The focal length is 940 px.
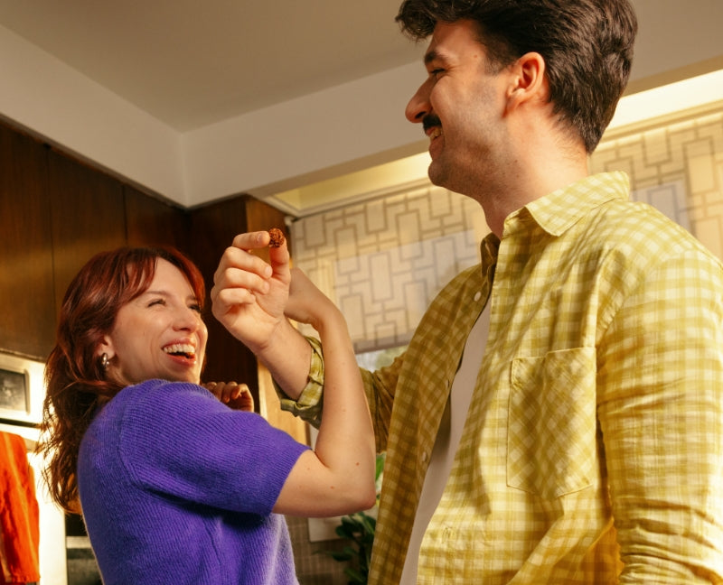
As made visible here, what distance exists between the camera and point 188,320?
1.70 meters

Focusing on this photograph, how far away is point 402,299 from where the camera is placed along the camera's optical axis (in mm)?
4582

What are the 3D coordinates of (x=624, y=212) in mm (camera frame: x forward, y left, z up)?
(1182, -329, 100)

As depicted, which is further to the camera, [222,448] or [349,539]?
[349,539]

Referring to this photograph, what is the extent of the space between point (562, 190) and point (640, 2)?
106 inches

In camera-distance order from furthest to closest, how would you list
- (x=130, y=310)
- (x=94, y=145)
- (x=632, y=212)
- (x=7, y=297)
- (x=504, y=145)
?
(x=94, y=145), (x=7, y=297), (x=130, y=310), (x=504, y=145), (x=632, y=212)

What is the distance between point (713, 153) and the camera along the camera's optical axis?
3.99 metres

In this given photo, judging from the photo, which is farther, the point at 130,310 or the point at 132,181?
the point at 132,181

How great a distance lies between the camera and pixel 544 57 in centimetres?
140

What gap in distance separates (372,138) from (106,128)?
115 centimetres

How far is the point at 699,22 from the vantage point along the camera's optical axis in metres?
3.54

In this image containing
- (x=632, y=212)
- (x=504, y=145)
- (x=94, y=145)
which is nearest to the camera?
(x=632, y=212)

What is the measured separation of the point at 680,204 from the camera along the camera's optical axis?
4.02 meters

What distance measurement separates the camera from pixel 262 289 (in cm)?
143

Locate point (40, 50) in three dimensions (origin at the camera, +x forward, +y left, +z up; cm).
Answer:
(376, 128, 97)

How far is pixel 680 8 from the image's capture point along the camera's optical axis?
3578 mm

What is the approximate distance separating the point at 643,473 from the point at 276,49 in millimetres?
3223

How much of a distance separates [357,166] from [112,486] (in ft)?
9.77

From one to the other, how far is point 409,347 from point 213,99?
119 inches

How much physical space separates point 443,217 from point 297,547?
5.75ft

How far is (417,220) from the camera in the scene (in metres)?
4.62

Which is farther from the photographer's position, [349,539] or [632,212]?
[349,539]

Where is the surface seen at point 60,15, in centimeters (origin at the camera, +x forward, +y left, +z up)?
(353, 113, 104)
